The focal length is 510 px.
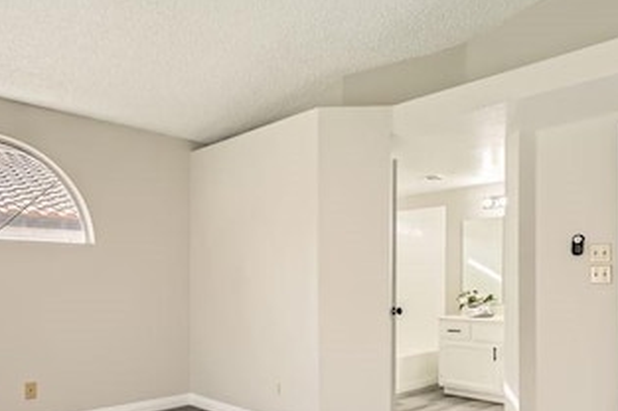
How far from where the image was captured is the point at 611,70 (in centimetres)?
326

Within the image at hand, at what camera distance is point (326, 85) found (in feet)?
14.6

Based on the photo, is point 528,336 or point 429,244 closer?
point 528,336

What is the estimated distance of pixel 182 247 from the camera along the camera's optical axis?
5.03 metres

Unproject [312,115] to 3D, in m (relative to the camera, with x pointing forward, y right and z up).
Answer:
(4.11, 0.00, 0.67)

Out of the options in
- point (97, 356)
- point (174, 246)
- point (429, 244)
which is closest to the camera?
point (97, 356)

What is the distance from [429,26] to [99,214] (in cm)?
302

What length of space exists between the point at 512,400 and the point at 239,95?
10.5ft

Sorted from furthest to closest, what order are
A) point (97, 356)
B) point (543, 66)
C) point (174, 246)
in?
1. point (174, 246)
2. point (97, 356)
3. point (543, 66)

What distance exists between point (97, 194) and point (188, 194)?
3.22ft

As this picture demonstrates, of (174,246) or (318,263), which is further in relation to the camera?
(174,246)

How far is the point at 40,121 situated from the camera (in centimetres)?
411

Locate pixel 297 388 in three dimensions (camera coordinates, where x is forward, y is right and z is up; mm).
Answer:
(3937, -112, -1462)

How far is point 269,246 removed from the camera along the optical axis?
4.33 metres

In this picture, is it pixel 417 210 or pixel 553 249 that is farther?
pixel 417 210

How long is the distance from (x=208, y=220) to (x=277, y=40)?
75.3 inches

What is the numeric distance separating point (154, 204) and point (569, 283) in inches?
139

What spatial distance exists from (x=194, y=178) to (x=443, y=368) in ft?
10.8

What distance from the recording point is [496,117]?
13.0 ft

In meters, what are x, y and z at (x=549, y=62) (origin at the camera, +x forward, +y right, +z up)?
(3.51, 1.45, 0.85)

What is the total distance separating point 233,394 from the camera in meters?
4.43

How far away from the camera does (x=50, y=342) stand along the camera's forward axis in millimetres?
3909

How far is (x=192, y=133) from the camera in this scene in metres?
5.01
